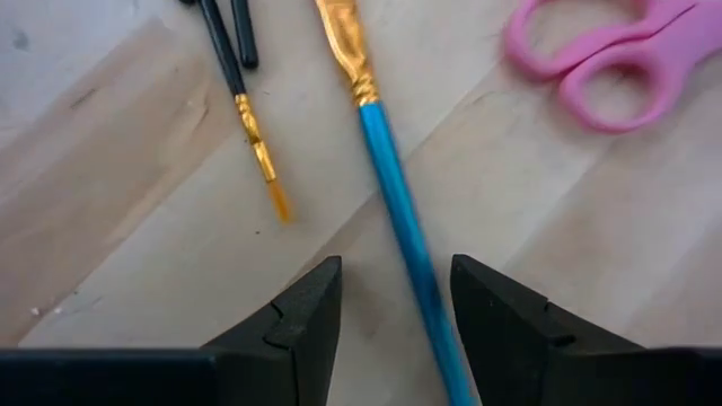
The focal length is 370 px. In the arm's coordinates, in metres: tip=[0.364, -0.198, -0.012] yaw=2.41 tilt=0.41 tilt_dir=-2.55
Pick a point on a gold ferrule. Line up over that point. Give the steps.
Gold ferrule: at (340, 26)
Spot straight below the gripper: (398, 269)
Offset right in the picture ≈ -0.017 m
Offset up in the picture ≈ 0.072 m
Picture right, in the arm's axes = (cos(yaw), sin(yaw)) = (cos(2.41), sin(2.41)) = (-0.744, 0.668)
Picture up, in the arm's axes = (-sin(yaw), cos(yaw)) = (-0.668, -0.744)
Move = offset right · picture right + offset up · picture up = -0.017 · (-0.744, 0.668) + 0.072 · (-0.668, -0.744) = (-0.035, -0.065) m
Goal = tip + move = (0.364, -0.198) + (-0.035, -0.065) = (0.329, -0.263) m
Distance to move = √((-0.035)² + (-0.065)²) = 0.074 m
Lined up to begin with (within 0.02 m)? 0.074 ≥ 0.02, so no
